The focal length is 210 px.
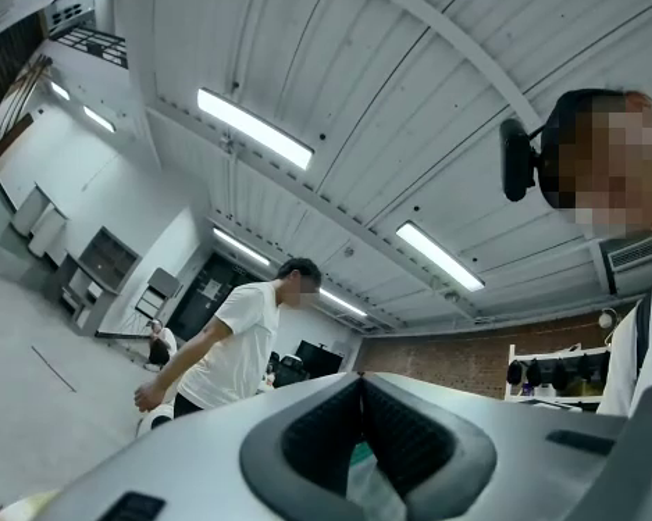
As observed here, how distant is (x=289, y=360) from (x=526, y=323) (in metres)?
3.662

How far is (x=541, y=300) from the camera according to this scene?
2.059m

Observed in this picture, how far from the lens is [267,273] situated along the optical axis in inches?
206.70

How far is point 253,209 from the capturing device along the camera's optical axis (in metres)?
3.483

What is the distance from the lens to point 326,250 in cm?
358.0

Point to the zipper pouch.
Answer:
(378, 506)

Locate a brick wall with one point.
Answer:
[473,353]

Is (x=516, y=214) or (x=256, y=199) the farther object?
(x=256, y=199)

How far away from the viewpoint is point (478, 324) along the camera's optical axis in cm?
277.9

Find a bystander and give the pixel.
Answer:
(243, 339)

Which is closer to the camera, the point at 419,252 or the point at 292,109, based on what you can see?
the point at 292,109

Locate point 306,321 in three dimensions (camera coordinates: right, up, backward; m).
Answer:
(-0.531, -1.596, -5.397)

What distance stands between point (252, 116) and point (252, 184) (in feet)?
4.957

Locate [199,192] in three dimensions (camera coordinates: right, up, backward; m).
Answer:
(-2.163, 1.153, -3.320)

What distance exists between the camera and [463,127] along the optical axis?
122.5 cm

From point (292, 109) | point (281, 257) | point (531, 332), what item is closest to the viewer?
point (292, 109)

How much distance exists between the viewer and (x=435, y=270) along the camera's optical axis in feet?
8.906

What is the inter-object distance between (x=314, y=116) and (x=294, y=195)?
3.056 feet

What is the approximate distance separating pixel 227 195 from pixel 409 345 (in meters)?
4.524

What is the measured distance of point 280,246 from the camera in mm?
4245
